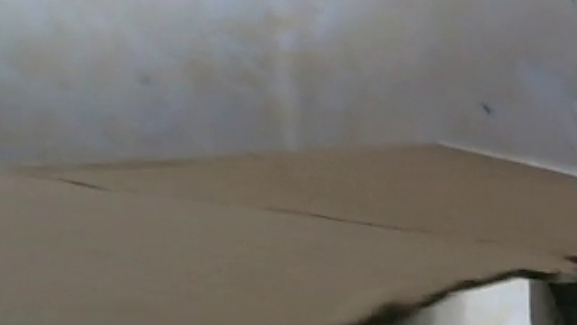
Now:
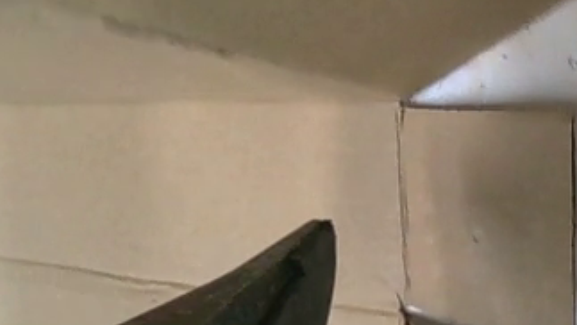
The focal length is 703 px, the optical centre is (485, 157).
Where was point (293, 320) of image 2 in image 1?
on the gripper
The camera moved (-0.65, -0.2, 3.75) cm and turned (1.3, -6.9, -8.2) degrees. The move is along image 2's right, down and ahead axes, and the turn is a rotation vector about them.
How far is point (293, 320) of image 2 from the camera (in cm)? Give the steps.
Same point in image 1: it moves with the camera, so can't triangulate
Depth by eye: about 11.9 cm
